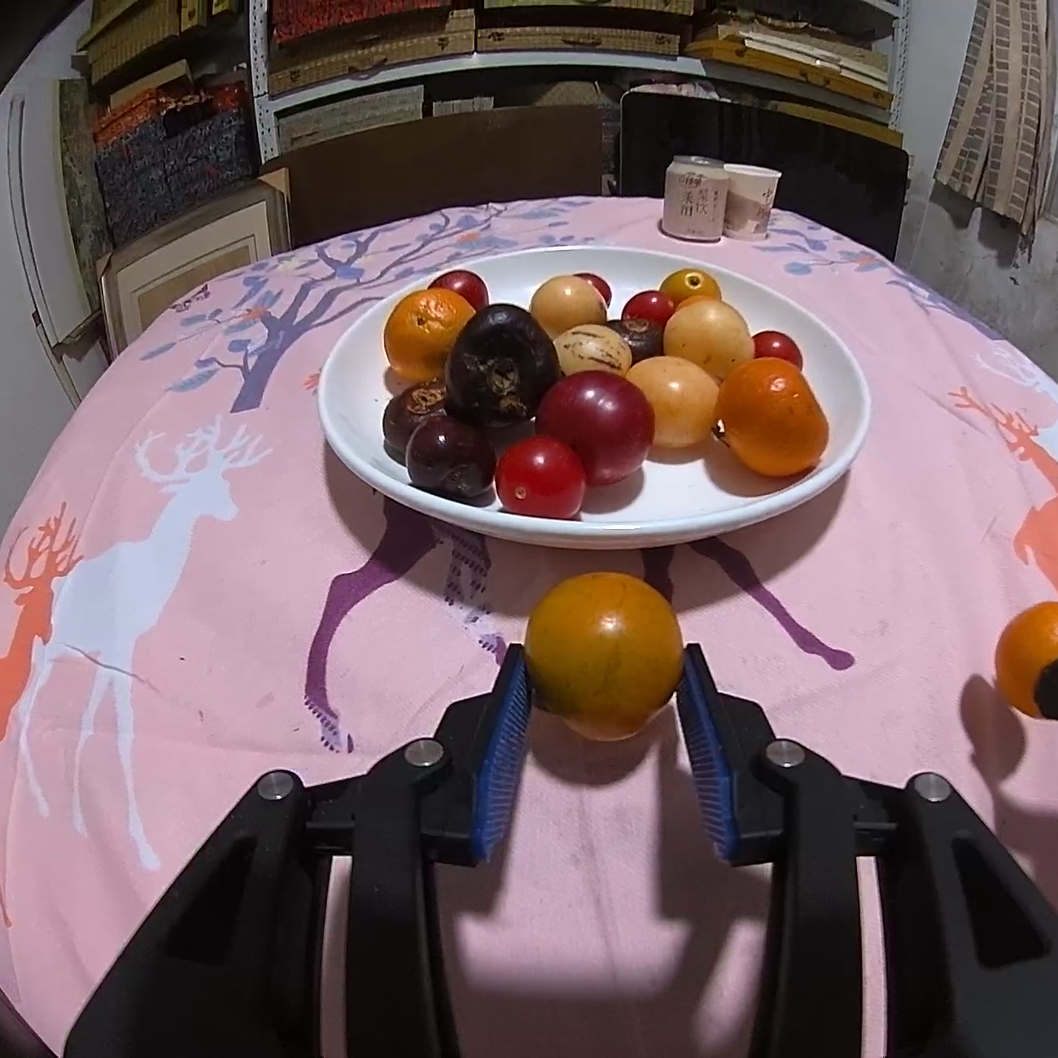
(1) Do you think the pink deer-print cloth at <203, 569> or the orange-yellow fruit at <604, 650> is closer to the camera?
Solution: The orange-yellow fruit
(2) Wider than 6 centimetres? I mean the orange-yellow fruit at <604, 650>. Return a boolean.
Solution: False
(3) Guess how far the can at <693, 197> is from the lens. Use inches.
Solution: About 16.2 inches
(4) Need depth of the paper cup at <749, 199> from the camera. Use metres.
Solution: About 0.430 metres
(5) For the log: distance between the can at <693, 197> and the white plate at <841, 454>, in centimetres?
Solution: About 39.5 centimetres
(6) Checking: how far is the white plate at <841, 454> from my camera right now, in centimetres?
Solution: About 16.4 centimetres
